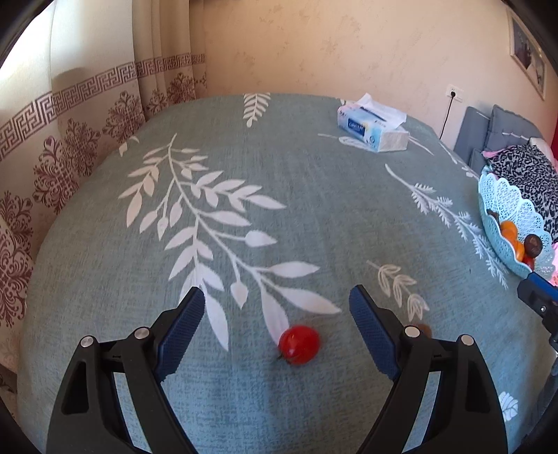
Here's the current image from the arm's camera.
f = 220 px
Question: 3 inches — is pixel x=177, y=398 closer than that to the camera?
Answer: no

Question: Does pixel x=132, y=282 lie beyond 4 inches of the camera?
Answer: yes

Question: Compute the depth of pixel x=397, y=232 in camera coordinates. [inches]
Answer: approximately 8.4 inches

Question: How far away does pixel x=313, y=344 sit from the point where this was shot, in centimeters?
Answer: approximately 12.3 centimeters

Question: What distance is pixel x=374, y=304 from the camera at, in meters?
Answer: approximately 0.091 meters

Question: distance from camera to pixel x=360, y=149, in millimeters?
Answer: approximately 326 millimeters

